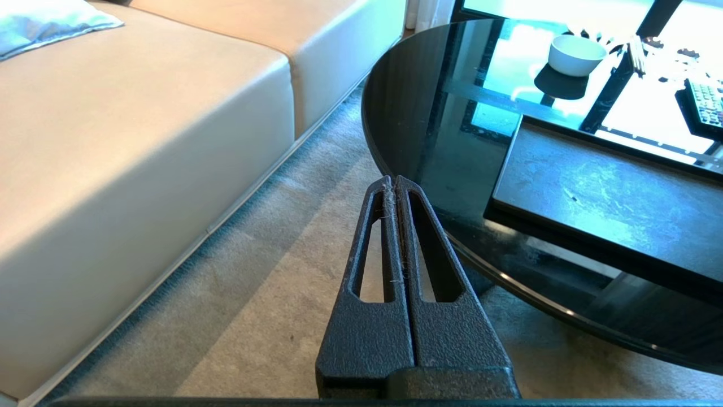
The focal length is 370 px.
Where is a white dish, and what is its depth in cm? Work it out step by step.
Location: (578, 52)
Opposite edges: (550, 49), (599, 62)
Size in the image = sqrt((599 - 550)^2 + (62 - 49)^2) = 51 px
Actual size: about 10.4 cm
Depth = focal length * actual size / size in the image = 370 * 10.4 / 51 = 75.5 cm
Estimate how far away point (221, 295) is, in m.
0.88
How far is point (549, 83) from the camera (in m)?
0.77
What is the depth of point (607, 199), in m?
0.53
